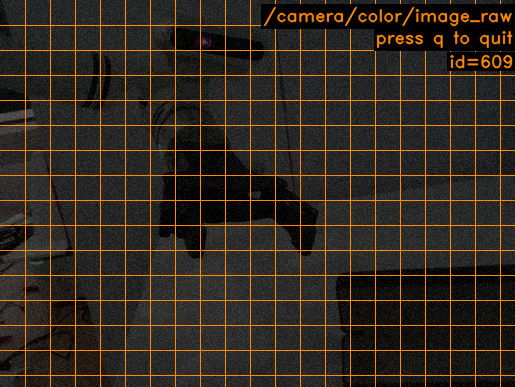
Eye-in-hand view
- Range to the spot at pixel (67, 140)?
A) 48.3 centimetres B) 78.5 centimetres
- B) 78.5 centimetres
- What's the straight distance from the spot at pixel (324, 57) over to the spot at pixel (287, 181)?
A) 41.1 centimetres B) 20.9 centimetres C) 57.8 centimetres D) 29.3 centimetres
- B) 20.9 centimetres
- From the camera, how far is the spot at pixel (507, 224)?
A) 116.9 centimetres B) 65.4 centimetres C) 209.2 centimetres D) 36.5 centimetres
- B) 65.4 centimetres
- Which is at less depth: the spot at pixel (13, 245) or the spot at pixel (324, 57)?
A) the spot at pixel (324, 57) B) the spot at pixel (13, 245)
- A) the spot at pixel (324, 57)
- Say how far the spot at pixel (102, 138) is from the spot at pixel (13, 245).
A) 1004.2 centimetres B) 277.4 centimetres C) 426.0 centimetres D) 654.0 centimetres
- B) 277.4 centimetres
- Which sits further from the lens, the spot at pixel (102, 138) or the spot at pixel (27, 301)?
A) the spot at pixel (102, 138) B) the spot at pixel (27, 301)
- B) the spot at pixel (27, 301)
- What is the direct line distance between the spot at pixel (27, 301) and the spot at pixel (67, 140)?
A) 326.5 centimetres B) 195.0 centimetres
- B) 195.0 centimetres
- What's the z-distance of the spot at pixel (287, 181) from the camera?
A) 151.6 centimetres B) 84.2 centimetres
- B) 84.2 centimetres
